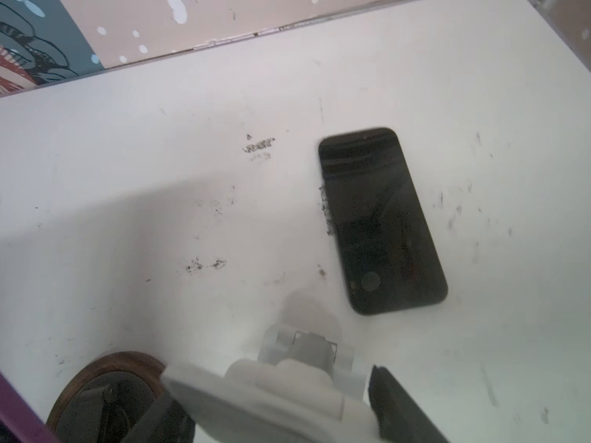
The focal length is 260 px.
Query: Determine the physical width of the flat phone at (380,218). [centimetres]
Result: 7.5 centimetres
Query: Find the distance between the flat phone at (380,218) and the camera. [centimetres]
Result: 21.3 centimetres
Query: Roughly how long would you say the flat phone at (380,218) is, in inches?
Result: 5.8 inches
